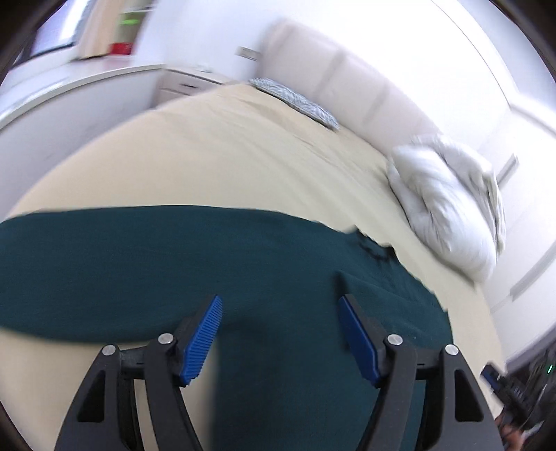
1. Who's closer to the camera, the padded headboard seen at <348, 73> or the dark green knit sweater seen at <215, 264>?
the dark green knit sweater
2. So how far away from us is the zebra-print pillow seen at <295, 102> in this picture? A rough figure will do.
1103 mm
3. Depth of the spot at <371, 85> from the viewer? A rough figure will do.
1173 mm
4. Please tell me the depth of the spot at <433, 104> as seen from the camera. A rough figure will do.
1238 mm
5. quick check: the spot at <181, 274> or the white bunched duvet seen at <448, 201> closer to cam?
the spot at <181, 274>
6. Now determine: the spot at <353, 194> or the spot at <205, 176>, which is farther from the camera?
the spot at <353, 194>
